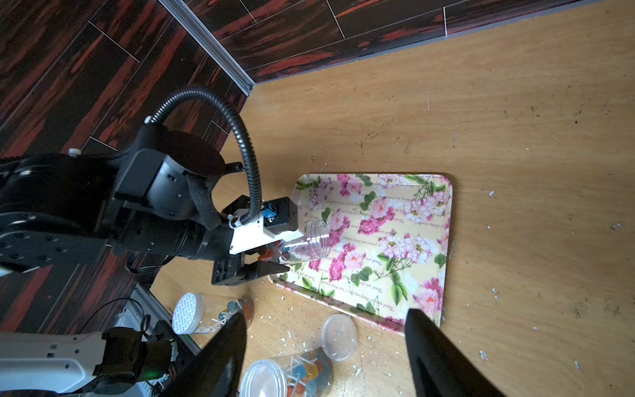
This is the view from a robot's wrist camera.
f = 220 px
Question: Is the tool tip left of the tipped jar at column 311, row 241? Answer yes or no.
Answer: no

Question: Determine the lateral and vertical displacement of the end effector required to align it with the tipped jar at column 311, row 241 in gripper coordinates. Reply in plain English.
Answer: The alignment correction needed for the tipped jar at column 311, row 241 in the gripper frame is 0.01 m left and 0.08 m down.

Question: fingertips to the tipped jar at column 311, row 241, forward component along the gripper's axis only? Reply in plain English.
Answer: The fingertips would come level with the tipped jar at column 311, row 241 after a forward move of 0.16 m.

